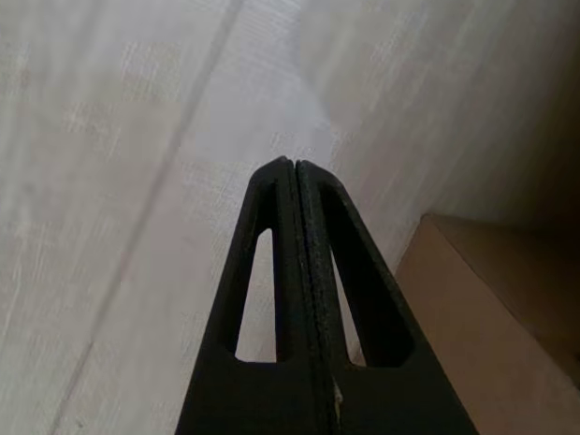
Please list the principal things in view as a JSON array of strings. ["black gripper", "brown cardboard box", "pale scuffed surface"]
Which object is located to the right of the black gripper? A brown cardboard box
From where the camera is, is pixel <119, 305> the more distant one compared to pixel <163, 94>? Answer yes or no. yes
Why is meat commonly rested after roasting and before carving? Resting allows the juices to redistribute, so that less liquid is lost when the meat is carved.
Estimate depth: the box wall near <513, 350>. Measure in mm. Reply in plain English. The distance between the lens and the box wall near <513, 350> is 199 millimeters.
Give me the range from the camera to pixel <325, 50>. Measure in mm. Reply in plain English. Along the camera's viewing axis, pixel <325, 50> is 224 millimeters out.
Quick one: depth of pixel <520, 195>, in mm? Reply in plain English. Pixel <520, 195> appears at a camera distance of 283 millimeters.
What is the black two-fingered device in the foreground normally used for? Gripping and picking up objects
